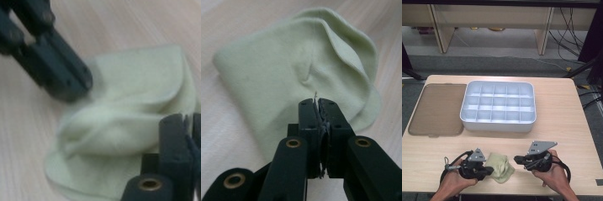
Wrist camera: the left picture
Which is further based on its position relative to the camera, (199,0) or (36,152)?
(199,0)

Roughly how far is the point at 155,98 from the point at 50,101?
84 millimetres

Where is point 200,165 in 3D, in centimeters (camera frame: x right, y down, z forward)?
(2.4, 1.6, 6.6)

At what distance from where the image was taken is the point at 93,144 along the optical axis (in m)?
0.151

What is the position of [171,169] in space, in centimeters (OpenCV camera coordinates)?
(1.6, 1.6, 6.4)

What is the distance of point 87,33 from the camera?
0.248 m

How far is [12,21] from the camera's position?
0.166 metres

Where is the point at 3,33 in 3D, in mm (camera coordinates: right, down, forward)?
(-48, -33, 161)

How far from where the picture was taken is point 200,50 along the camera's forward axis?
206mm

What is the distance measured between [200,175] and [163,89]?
10.2 cm

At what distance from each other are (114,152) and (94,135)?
0.044 feet

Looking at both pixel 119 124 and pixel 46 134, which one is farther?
pixel 46 134

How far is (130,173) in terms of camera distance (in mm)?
156

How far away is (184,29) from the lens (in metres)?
0.224

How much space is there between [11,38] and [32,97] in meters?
0.063

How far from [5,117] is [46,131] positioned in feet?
0.115

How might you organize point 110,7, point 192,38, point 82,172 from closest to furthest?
point 82,172 < point 192,38 < point 110,7

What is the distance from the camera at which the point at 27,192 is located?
173mm

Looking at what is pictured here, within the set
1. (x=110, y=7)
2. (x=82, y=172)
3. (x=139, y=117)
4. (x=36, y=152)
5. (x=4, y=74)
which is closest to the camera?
(x=139, y=117)

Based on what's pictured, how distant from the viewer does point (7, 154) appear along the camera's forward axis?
0.634 ft

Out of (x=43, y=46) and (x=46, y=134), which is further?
(x=46, y=134)

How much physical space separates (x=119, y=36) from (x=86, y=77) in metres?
0.075

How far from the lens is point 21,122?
0.678 feet
